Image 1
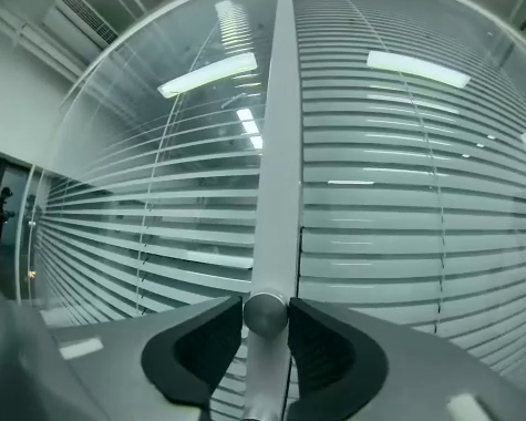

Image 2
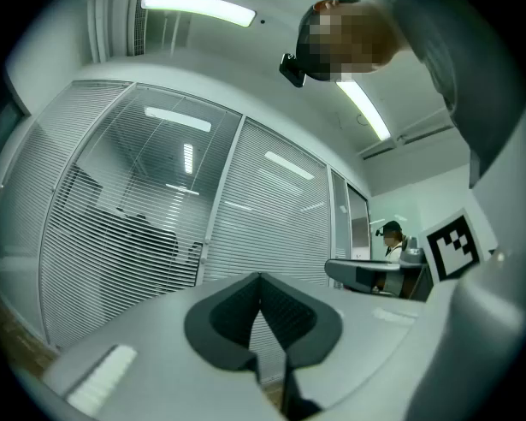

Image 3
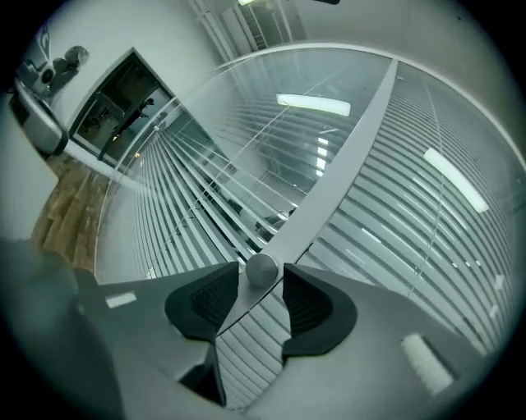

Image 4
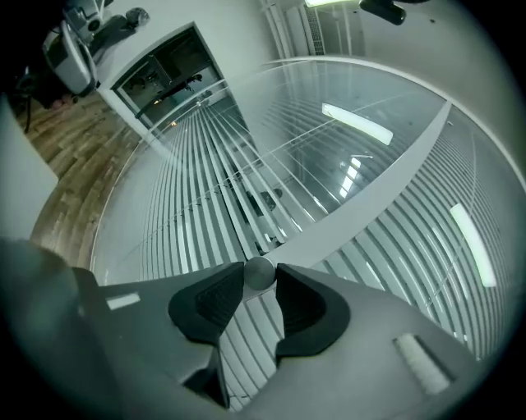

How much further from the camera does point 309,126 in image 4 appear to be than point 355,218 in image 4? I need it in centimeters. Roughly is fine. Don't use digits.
thirteen centimetres
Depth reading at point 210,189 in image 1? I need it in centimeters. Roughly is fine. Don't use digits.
eighteen centimetres
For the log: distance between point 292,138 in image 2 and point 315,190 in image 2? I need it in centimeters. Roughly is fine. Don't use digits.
sixty-six centimetres
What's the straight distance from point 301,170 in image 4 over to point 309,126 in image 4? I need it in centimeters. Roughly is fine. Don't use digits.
fourteen centimetres
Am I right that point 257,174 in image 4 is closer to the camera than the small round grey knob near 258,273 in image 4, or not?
no
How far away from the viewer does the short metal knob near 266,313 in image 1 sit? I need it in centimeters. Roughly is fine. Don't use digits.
nine centimetres
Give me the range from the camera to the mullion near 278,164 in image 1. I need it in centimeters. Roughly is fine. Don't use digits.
thirteen centimetres
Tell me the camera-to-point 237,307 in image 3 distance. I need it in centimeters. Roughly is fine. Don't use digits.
eleven centimetres
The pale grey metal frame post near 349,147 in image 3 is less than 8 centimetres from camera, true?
no
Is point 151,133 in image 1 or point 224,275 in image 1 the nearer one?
point 224,275 in image 1
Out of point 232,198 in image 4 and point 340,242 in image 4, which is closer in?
point 340,242 in image 4
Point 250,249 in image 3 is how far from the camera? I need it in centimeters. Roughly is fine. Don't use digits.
sixteen centimetres
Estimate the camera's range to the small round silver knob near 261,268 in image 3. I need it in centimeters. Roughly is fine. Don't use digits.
eleven centimetres
